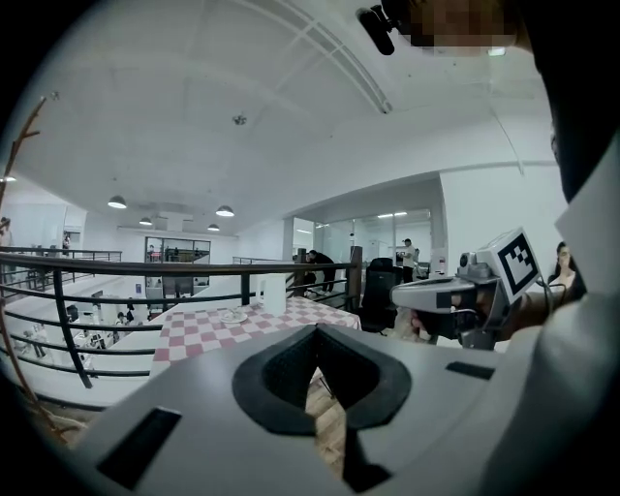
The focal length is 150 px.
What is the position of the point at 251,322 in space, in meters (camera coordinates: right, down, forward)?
(-0.330, 0.391, 0.713)

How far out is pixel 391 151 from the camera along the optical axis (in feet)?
5.549

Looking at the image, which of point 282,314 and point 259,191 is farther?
point 259,191

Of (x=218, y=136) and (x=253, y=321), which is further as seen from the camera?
(x=218, y=136)

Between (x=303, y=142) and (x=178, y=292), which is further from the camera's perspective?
(x=178, y=292)

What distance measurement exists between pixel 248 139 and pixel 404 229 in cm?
435.8

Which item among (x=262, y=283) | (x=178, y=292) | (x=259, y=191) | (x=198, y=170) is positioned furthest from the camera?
(x=178, y=292)

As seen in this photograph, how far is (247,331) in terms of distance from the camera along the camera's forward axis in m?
0.608

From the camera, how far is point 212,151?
274.3cm

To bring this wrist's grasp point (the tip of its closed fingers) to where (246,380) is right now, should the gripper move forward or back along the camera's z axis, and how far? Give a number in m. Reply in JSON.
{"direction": "back", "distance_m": 0.069}

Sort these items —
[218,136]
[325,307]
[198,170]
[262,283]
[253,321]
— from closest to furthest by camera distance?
1. [253,321]
2. [262,283]
3. [325,307]
4. [218,136]
5. [198,170]

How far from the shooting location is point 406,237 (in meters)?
3.427

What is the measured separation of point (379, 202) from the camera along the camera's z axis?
11.799 ft

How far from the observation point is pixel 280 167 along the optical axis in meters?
3.666

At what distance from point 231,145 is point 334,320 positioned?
3958 millimetres

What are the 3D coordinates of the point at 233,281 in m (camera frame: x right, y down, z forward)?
(-1.353, 0.541, 2.325)

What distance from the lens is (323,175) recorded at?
2607 millimetres

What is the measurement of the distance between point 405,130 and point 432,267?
2.367 metres

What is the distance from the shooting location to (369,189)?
79.96 inches

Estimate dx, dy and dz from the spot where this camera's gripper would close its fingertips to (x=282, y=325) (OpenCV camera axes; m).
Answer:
(-0.165, 0.343, 0.606)

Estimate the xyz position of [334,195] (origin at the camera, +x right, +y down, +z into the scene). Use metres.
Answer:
(0.384, -0.941, 2.388)

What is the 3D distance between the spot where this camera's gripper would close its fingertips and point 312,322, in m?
0.749

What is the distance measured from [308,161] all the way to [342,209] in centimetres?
194.2

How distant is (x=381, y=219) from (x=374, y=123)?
98.79 inches

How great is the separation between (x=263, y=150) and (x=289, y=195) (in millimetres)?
1278

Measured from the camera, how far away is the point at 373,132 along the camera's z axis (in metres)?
1.888

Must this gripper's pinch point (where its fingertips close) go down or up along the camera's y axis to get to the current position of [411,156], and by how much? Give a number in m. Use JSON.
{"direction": "up", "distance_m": 1.283}
